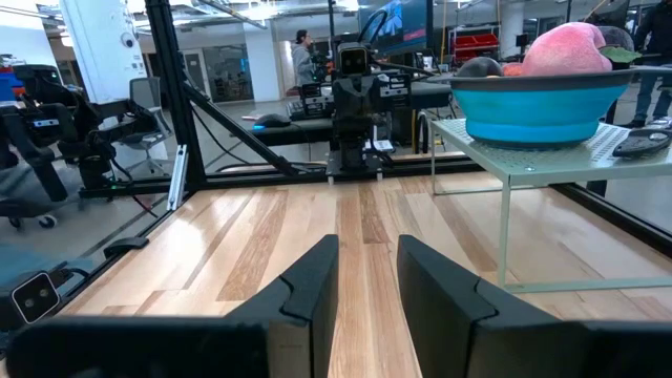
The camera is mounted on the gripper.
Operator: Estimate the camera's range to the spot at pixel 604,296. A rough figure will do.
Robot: 0.35 m
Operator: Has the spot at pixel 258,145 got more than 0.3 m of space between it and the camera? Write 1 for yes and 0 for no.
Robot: 1
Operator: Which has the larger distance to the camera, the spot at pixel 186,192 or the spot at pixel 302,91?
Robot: the spot at pixel 186,192
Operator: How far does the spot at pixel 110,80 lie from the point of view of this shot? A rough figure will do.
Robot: 3.69 m
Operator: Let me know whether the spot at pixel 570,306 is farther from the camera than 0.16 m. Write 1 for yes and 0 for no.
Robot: 1
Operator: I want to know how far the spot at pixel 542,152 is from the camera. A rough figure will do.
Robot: 0.38 m
